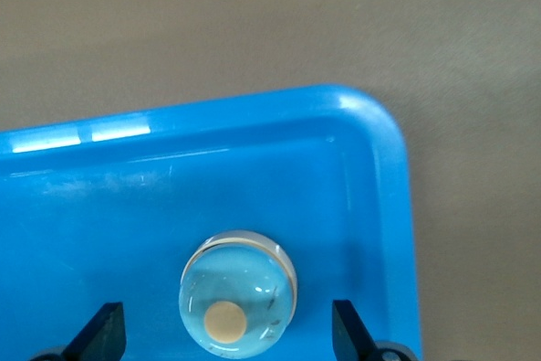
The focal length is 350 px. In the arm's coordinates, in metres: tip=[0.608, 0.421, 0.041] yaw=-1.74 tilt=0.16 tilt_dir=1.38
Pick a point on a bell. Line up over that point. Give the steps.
Bell: pixel (236, 293)
Going straight down, the gripper lands at: (227, 307)
Gap right in the image ≈ 0.003 m
Gap up in the image ≈ 0.005 m
Image right, in the arm's axes = (cos(yaw), sin(yaw)) = (cos(-1.74), sin(-1.74)) = (-0.168, -0.986)
Image up, in the arm's axes = (-sin(yaw), cos(yaw)) = (0.986, -0.168)
Move = gap right × image right + gap up × image up = 0.003 × (-0.168, -0.986) + 0.005 × (0.986, -0.168) = (0.004, -0.004) m
New position = tip + move = (0.608, 0.421) + (0.004, -0.004) = (0.612, 0.417) m
Distance to move = √(0.004² + (-0.004)²) = 0.006 m
Lined up before moving (within 0.02 m)? 0.006 < 0.02, so yes
